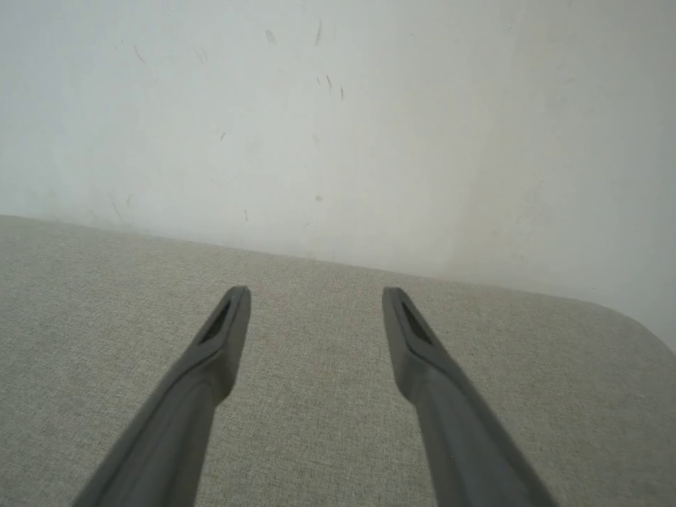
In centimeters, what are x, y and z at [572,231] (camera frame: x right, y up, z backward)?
(32.2, 3.1, -49.6)

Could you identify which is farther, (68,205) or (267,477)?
(68,205)

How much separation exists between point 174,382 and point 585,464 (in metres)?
0.271

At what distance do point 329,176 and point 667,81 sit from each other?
1.356 ft

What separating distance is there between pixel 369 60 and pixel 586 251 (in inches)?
15.65

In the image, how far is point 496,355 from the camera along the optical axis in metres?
0.302

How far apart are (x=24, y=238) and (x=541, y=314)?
63.4cm

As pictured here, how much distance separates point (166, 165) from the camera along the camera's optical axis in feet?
1.828

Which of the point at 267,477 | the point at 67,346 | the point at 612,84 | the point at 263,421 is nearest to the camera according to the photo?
the point at 267,477

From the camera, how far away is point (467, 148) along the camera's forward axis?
467 mm

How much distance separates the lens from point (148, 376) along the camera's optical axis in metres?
0.252

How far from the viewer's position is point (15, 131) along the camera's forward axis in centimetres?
57.3

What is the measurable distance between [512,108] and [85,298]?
0.523 metres

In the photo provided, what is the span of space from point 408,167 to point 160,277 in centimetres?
34.6

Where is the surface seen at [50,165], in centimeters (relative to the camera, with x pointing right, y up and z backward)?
(-52.8, 16.1, -59.8)

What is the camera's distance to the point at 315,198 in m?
0.539

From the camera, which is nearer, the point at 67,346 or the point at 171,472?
the point at 171,472

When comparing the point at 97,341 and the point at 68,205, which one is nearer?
the point at 97,341

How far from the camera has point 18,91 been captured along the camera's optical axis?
0.533m

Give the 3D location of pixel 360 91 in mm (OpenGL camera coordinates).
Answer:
(29, 210, -454)

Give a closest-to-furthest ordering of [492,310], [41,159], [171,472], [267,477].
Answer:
[171,472] < [267,477] < [492,310] < [41,159]

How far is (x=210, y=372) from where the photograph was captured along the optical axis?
8.0cm

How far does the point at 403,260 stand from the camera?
56.6 cm
